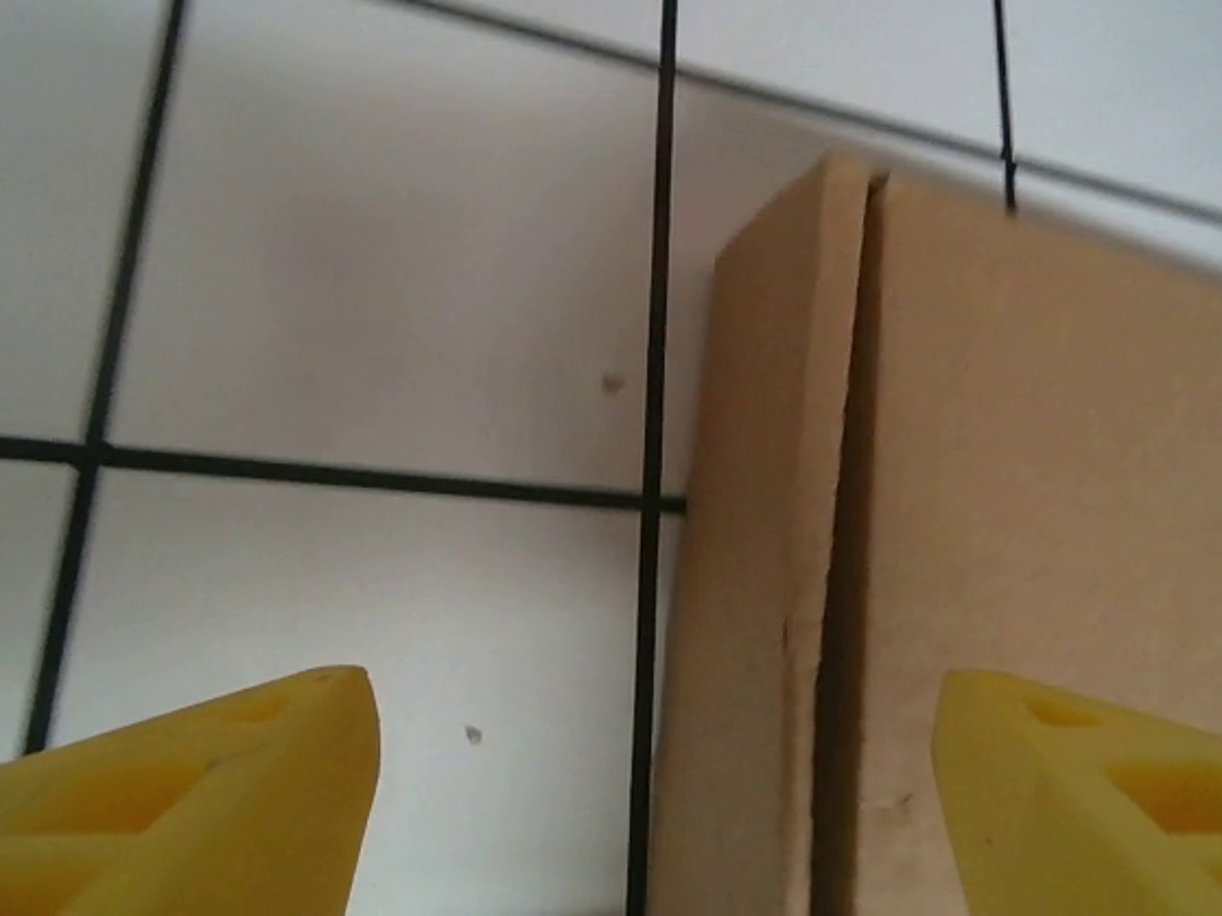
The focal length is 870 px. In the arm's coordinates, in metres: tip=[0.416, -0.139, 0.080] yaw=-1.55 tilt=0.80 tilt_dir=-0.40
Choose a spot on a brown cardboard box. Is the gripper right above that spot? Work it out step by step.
Brown cardboard box: pixel (1008, 444)
Spot straight below the gripper: (501, 673)
Gap right in the picture ≈ 0.072 m
Gap up in the picture ≈ 0.039 m
Picture right, in the arm's axes = (cos(yaw), sin(yaw)) = (cos(-1.55), sin(-1.55)) = (0.021, -1.000)
Picture up, in the arm's axes = (-sin(yaw), cos(yaw)) = (1.000, 0.021)
Move = gap right · picture right + gap up · picture up = 0.072 · (0.021, -1.000) + 0.039 · (1.000, 0.021) = (0.041, -0.071) m
Goal = tip + move = (0.416, -0.139) + (0.041, -0.071) = (0.457, -0.210) m
Distance to move = √(0.041² + (-0.071)²) = 0.082 m
Lined up (within 0.02 m)? 0.082 ≥ 0.02, so no
